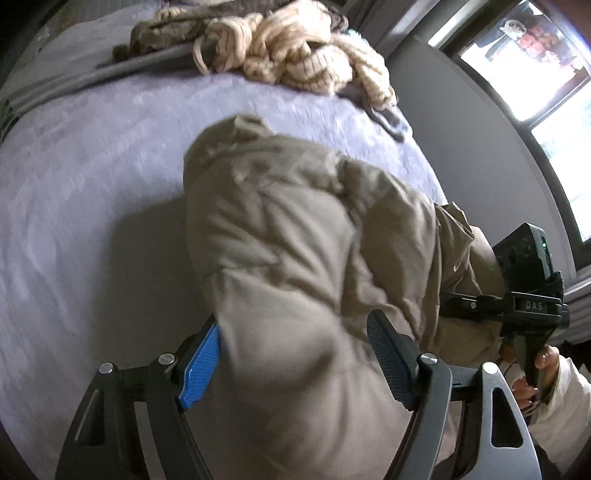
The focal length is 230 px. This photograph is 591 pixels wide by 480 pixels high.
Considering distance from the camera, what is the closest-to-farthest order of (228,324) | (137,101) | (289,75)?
(228,324) < (137,101) < (289,75)

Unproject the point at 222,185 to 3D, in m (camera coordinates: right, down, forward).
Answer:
(-0.050, -0.045, 0.141)

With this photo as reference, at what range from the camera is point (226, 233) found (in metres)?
0.136

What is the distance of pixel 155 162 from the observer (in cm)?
26.7

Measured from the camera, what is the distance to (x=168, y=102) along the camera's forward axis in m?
0.320

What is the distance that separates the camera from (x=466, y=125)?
74.4 centimetres

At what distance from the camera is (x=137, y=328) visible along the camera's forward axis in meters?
0.177

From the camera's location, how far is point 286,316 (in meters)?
0.124

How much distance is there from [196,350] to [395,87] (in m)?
1.539

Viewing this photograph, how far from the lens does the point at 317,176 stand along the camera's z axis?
173 millimetres

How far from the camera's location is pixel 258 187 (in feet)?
0.475

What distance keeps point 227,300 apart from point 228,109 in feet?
1.323

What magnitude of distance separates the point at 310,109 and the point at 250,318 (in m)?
0.491

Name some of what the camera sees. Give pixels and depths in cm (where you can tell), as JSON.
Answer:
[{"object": "knitted cream garment", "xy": [292, 55]}, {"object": "beige padded jacket", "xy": [296, 236], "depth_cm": 14.8}]

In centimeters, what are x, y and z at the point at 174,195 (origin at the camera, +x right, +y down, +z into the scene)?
(-15.4, -7.3, 25.1)

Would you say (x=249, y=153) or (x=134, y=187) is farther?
(x=134, y=187)

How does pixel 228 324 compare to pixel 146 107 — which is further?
pixel 146 107

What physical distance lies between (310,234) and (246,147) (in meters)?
0.082
